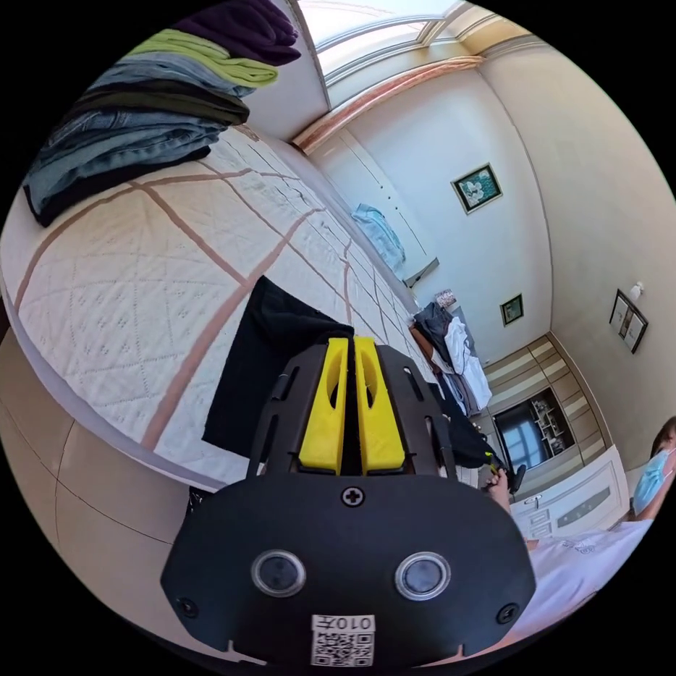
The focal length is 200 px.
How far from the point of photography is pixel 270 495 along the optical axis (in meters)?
0.045

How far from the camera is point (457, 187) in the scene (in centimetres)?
183.6

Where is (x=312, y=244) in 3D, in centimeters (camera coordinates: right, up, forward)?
(-6.9, 24.7, 50.4)

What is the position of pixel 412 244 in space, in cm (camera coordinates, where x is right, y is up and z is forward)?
(95.3, 120.6, 237.1)

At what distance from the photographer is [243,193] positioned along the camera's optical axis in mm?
342

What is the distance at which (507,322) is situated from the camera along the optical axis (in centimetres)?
312.1

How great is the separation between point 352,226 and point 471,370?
4.230ft

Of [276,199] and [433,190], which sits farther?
[433,190]

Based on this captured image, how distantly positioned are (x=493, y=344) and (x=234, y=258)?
15.458ft

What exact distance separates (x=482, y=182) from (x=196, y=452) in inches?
129.09

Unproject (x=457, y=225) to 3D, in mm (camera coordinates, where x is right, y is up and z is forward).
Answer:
(1558, 1491, 2165)

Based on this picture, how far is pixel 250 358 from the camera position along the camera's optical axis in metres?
0.201

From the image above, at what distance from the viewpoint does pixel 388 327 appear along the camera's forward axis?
71.2cm

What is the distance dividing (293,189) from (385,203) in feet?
6.221

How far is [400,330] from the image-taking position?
2.834 ft

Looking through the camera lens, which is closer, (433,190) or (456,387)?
(456,387)

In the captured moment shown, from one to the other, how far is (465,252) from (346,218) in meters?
2.044

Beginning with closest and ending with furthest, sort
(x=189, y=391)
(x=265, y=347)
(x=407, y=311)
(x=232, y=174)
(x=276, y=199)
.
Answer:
1. (x=189, y=391)
2. (x=265, y=347)
3. (x=232, y=174)
4. (x=276, y=199)
5. (x=407, y=311)

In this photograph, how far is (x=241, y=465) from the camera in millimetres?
170

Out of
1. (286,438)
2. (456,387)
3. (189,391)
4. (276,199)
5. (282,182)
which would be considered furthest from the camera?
(456,387)

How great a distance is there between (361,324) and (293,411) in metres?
0.432

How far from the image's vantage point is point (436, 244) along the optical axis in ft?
7.764
